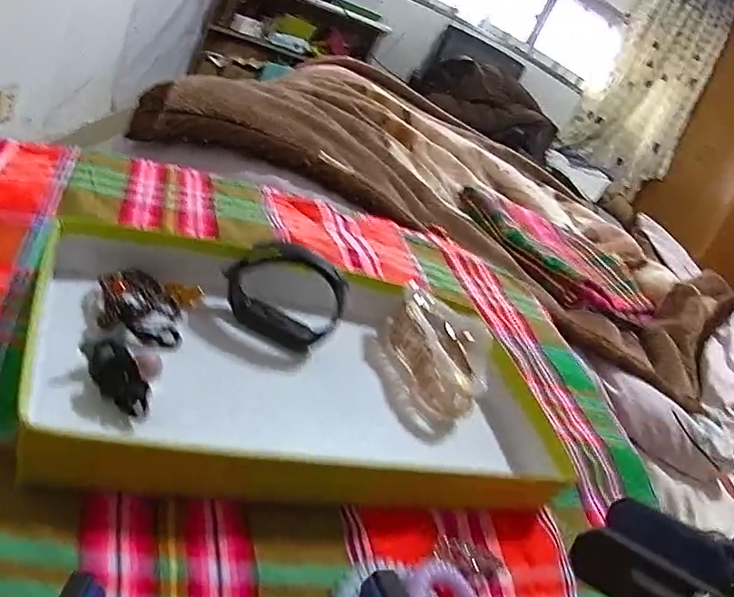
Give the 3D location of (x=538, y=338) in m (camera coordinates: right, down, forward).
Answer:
(0.160, 0.030, 0.504)

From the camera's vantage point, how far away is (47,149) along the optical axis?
0.38 metres

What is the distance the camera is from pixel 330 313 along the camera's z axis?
0.35 meters

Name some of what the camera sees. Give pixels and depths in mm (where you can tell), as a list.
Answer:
- brown bead bracelet (139, 302)
- small dark knotted charm (116, 370): 208 mm
- black wristband (284, 307): 334 mm
- pale bead necklace (434, 366)

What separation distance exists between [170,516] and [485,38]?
2830mm

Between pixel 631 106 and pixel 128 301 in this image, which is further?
pixel 631 106

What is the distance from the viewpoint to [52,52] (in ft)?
3.87

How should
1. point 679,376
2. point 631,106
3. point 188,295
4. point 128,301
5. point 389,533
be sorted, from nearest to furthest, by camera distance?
point 389,533
point 128,301
point 188,295
point 679,376
point 631,106

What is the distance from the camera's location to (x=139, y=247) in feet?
0.94

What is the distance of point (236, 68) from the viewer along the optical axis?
2.29 m

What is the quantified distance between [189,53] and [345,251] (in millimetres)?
2172

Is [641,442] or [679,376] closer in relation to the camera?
[641,442]

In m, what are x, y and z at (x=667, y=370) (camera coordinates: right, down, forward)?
(0.524, 0.087, 0.861)

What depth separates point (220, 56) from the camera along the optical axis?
228.6 centimetres

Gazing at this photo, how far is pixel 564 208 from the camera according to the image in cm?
181.6

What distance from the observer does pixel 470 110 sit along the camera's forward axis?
2.36 meters

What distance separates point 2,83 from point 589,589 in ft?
4.50

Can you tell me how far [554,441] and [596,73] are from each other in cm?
279.7
